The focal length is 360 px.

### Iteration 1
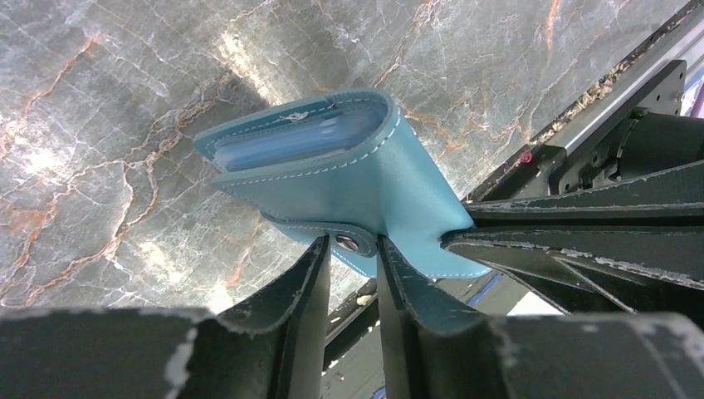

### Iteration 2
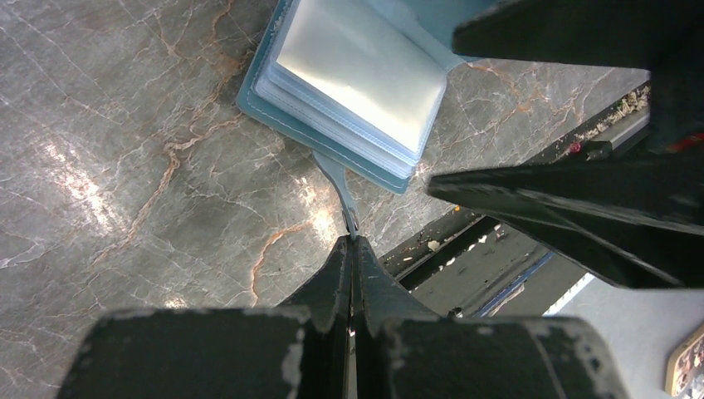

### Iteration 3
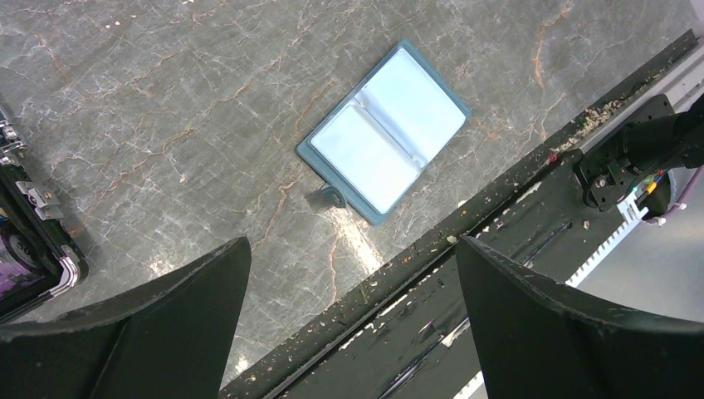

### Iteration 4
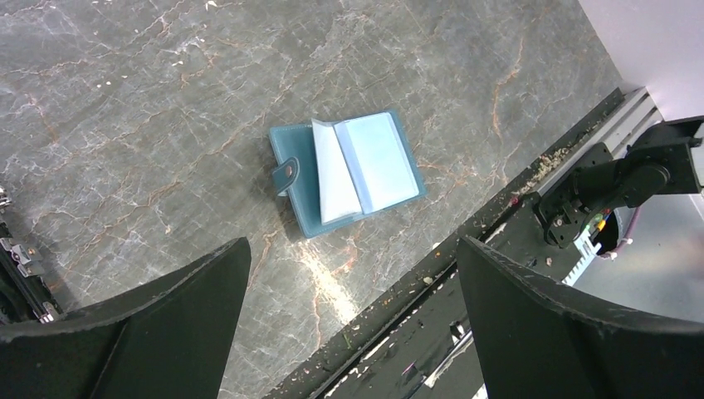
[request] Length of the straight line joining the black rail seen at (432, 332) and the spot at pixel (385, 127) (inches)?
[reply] 9
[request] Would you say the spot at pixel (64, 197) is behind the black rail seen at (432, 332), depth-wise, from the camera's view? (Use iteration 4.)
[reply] no
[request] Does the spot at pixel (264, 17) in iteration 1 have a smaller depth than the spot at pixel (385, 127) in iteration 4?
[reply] yes
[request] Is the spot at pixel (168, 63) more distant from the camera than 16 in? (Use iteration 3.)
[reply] no
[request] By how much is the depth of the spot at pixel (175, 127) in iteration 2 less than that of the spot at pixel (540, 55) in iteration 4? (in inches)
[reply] 15
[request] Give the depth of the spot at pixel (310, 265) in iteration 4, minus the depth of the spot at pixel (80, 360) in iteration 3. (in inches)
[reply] 11
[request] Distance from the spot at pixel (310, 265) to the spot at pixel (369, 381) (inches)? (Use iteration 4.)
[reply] 5
